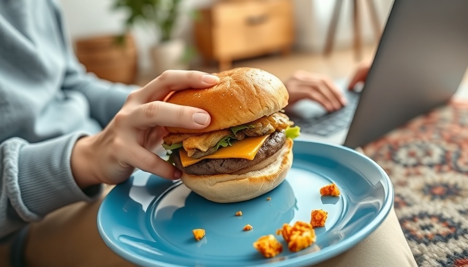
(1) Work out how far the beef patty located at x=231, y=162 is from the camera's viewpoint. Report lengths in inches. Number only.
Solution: 19.9
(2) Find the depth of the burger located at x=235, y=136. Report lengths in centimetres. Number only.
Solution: 51.0
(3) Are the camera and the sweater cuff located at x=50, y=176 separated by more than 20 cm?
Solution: yep
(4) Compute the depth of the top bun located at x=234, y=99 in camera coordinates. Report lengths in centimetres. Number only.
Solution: 49.4
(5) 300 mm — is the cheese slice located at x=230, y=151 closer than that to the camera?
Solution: nope
